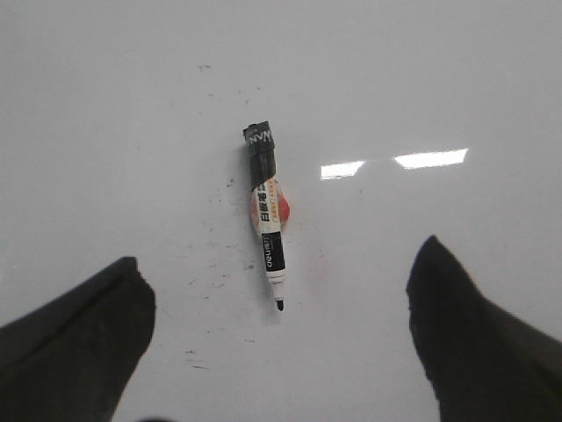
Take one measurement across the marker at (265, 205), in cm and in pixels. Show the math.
Real size ≈ 13.6 cm
Edge pixels: (257, 124), (277, 307)
Apparent size = √((277 - 257)² + (307 - 124)²) = 184 px
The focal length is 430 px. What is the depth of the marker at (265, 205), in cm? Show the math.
Distance = focal length × real size / apparent size = 430 × 13.6 / 184 = 31.8 cm
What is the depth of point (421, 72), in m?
0.340
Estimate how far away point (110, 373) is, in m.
0.088
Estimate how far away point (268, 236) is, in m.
0.313
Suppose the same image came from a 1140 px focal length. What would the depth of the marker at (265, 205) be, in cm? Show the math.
Distance = focal length × real size / apparent size = 1140 × 13.6 / 184 = 84.3 cm
